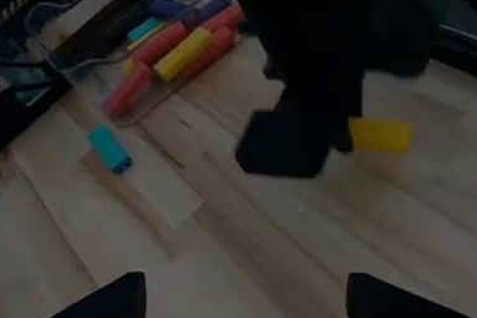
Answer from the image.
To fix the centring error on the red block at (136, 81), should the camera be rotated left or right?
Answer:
left
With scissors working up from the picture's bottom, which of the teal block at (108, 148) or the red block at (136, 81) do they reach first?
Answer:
the teal block
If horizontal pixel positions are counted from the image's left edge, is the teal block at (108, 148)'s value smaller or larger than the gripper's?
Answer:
smaller
